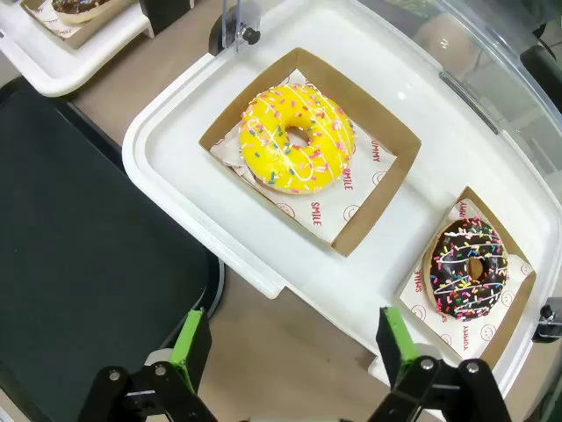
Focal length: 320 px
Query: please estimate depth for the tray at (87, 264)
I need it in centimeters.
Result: 23.1 centimeters
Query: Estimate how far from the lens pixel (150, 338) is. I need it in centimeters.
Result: 22.8 centimeters
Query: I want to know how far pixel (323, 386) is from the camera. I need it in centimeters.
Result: 24.2 centimeters
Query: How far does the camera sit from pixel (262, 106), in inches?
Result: 9.1 inches
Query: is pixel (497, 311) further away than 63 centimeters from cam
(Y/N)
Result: N
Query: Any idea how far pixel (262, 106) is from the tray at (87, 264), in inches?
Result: 7.6 inches
